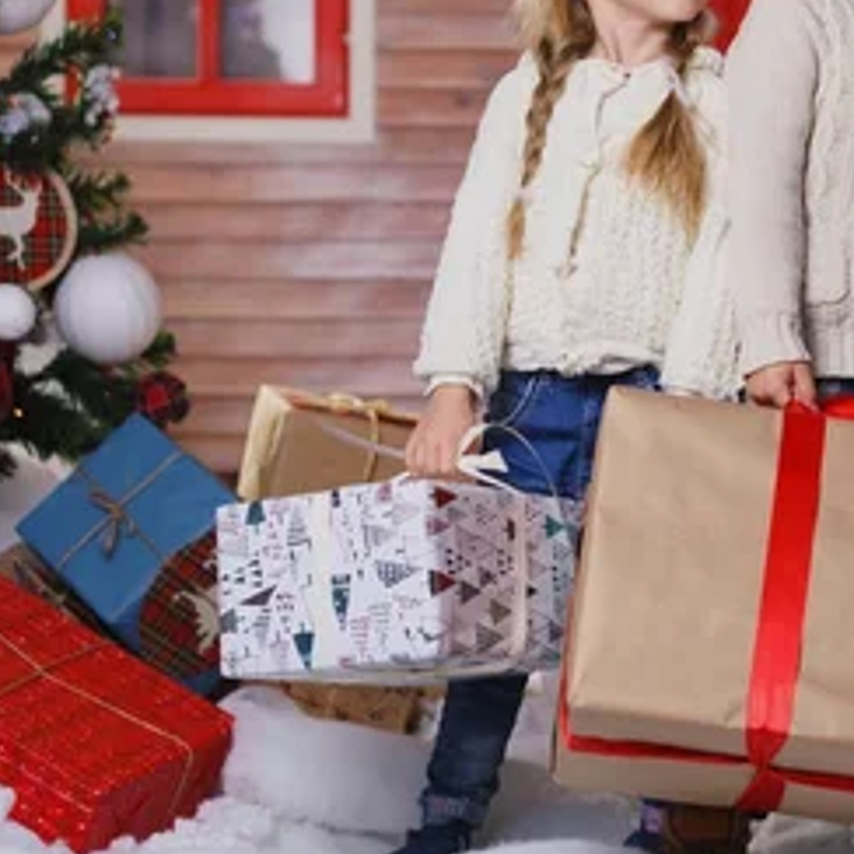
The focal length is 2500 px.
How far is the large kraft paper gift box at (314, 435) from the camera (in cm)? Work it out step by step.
Opposite edges: (245, 442), (406, 442)
Actual span ≈ 20.1 cm
Span in pixels = 406 - 245 = 161 px
Distance from the camera = focal length × actual span / span in pixels = 2500 × 20.1 / 161 = 312.1 cm
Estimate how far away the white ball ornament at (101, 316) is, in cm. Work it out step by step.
Opposite edges: (108, 253), (108, 366)
Actual span ≈ 15.6 cm
Span in pixels = 366 - 253 = 113 px
Distance from the camera = focal length × actual span / span in pixels = 2500 × 15.6 / 113 = 345.1 cm
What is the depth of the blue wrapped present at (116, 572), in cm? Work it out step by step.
Opposite edges: (19, 521), (223, 688)
Actual span ≈ 32.0 cm
Span in pixels = √((223 - 19)² + (688 - 521)²) = 264 px
Distance from the camera = focal length × actual span / span in pixels = 2500 × 32.0 / 264 = 303.0 cm
